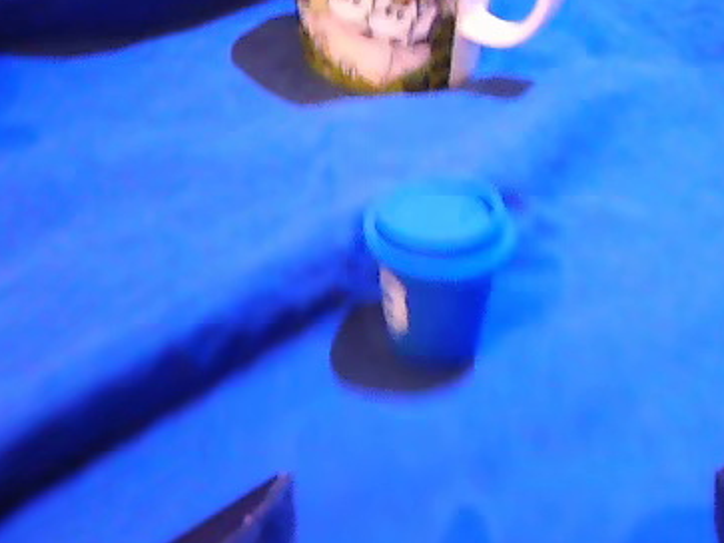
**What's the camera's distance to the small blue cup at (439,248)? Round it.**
20 centimeters

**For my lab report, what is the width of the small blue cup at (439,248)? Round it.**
3 centimeters

